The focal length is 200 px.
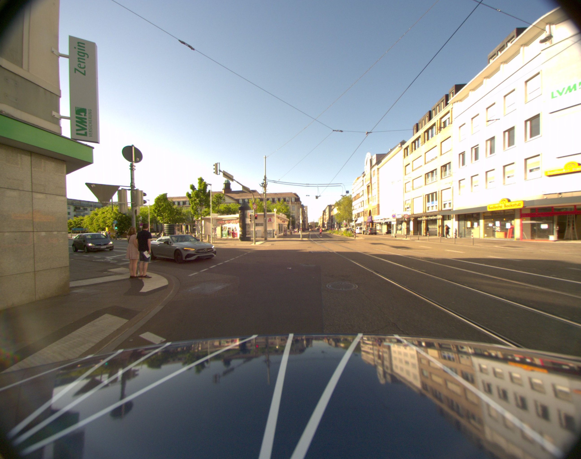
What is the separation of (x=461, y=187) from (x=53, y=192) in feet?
104

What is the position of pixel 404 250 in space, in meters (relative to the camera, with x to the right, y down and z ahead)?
(7.52, 1.24, 13.59)

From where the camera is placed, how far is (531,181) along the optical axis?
15.9 meters

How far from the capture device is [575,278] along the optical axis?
6010mm

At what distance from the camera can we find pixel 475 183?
21576 millimetres

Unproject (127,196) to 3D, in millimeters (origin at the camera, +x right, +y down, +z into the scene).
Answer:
(-6004, -1275, 7483)

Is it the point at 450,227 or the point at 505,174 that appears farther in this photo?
the point at 450,227

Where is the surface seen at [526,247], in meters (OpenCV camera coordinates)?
(16.40, 1.07, 14.26)

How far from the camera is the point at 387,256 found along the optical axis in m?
10.7

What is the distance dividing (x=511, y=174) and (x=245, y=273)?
78.5ft

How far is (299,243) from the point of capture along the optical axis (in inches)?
812

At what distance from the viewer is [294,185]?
86.4 ft

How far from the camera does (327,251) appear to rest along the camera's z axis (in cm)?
1349

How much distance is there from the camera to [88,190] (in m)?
6.47

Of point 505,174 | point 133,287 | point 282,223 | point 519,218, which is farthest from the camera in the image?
point 282,223

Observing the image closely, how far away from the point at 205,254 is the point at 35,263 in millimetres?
5859

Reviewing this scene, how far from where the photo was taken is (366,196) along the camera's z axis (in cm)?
6187

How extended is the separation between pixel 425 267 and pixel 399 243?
39.0 ft

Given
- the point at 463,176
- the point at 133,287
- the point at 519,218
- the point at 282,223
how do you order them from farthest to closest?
the point at 282,223, the point at 463,176, the point at 519,218, the point at 133,287

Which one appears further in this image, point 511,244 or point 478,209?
point 478,209

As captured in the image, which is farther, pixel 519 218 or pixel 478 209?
pixel 478 209

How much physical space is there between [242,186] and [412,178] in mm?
30059

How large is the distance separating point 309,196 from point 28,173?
2315cm
